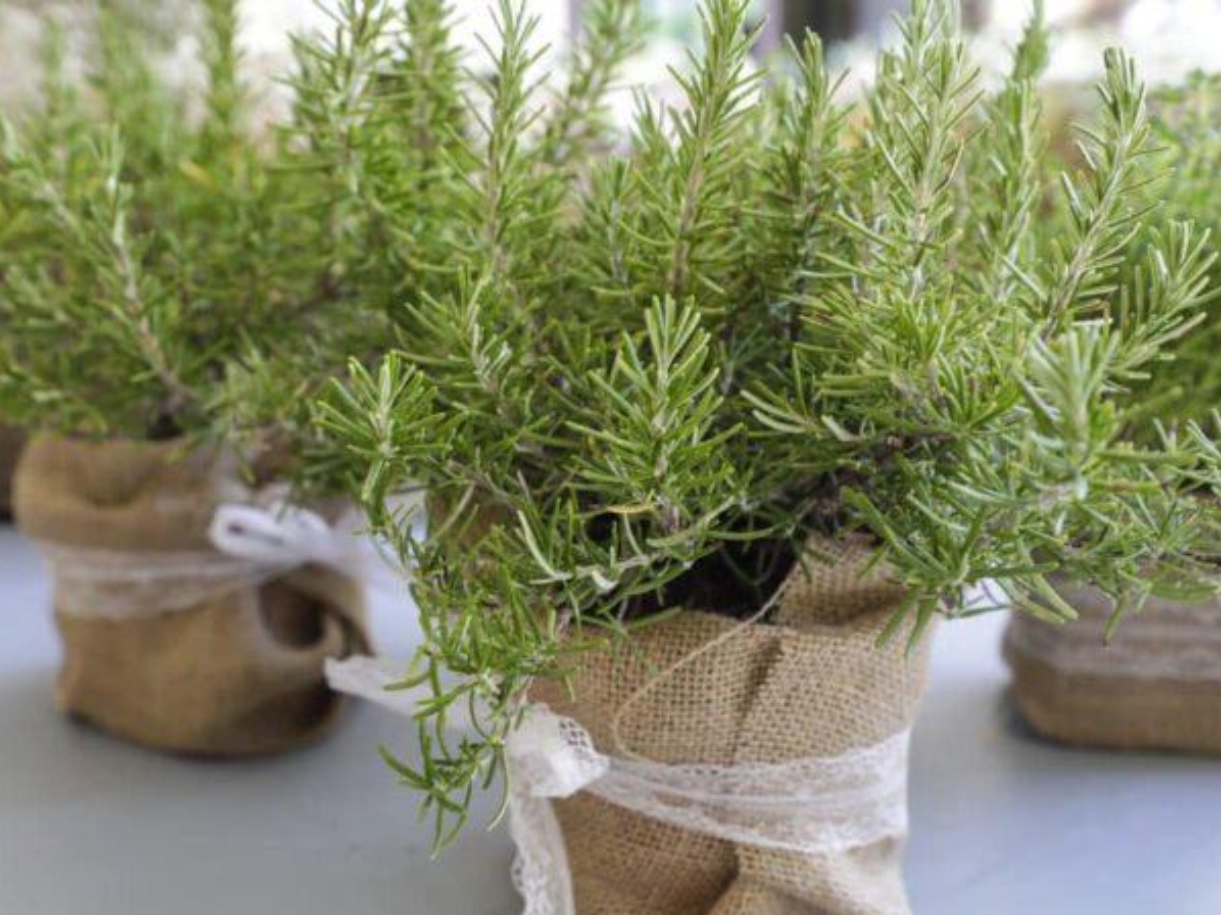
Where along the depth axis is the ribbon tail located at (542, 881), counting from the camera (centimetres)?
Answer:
64.9
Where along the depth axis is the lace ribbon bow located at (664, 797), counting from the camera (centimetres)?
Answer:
64.1
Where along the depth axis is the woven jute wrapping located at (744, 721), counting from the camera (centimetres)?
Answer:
62.3
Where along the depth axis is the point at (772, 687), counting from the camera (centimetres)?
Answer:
61.8
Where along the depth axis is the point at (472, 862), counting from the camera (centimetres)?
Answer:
72.2
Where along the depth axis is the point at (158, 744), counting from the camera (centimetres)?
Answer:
81.3
